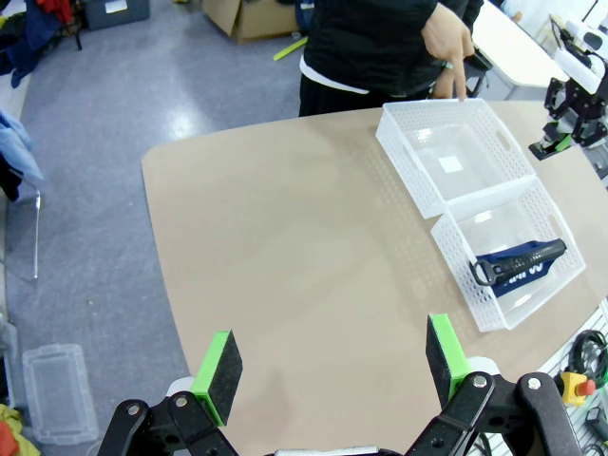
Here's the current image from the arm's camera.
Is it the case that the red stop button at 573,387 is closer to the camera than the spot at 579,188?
yes

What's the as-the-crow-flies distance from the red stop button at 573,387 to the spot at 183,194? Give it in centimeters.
90.4 cm

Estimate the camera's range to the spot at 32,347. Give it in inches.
41.5 in

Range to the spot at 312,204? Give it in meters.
0.539 m

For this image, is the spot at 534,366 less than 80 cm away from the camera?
yes

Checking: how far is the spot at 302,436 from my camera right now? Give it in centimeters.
38.7 cm

